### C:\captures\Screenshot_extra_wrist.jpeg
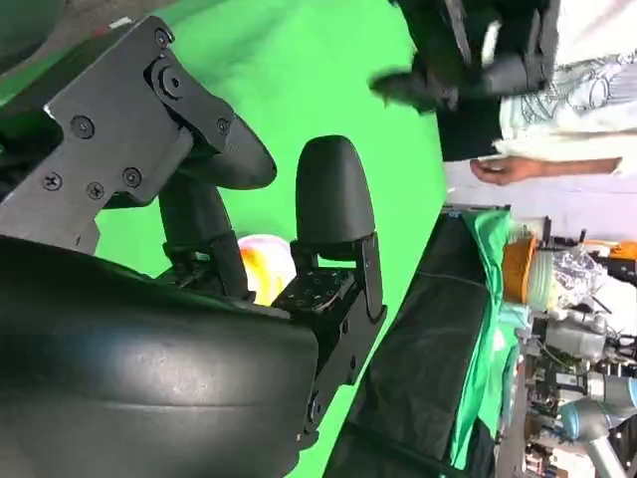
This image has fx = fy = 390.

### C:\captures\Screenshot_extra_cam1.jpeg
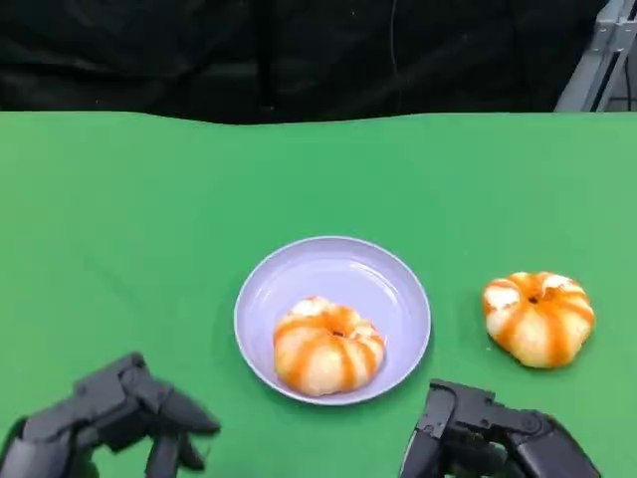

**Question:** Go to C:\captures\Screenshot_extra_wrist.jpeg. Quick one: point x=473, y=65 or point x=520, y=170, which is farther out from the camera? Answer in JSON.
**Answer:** {"result": "point x=520, y=170"}

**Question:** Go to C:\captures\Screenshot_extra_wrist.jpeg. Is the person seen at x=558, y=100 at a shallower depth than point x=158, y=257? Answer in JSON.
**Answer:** {"result": false}

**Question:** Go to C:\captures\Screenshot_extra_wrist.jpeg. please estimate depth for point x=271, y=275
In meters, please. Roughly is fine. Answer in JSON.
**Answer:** {"result_m": 0.33}

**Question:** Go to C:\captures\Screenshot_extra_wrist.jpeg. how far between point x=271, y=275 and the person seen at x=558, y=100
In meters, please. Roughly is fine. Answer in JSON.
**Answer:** {"result_m": 0.77}

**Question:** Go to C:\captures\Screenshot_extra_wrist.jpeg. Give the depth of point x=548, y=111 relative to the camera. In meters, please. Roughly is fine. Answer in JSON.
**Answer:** {"result_m": 0.80}

